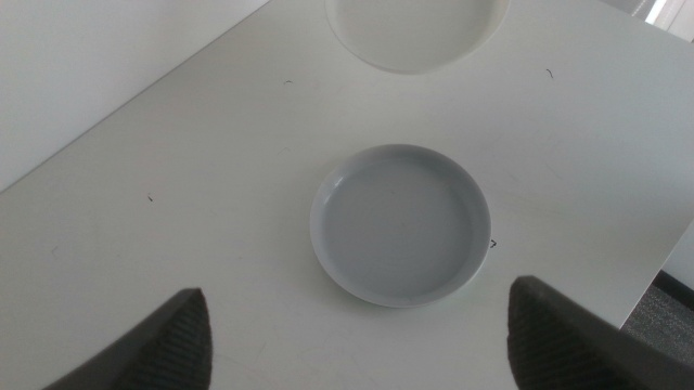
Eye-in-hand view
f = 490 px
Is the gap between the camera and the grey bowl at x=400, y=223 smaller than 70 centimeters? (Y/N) Y
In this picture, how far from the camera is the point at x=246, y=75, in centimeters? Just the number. 68.9
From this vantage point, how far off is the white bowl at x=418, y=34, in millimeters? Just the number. 525
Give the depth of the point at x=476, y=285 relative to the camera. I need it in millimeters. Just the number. 487
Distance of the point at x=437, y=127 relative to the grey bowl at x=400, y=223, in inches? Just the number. 5.9
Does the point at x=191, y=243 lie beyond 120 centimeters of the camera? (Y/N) N
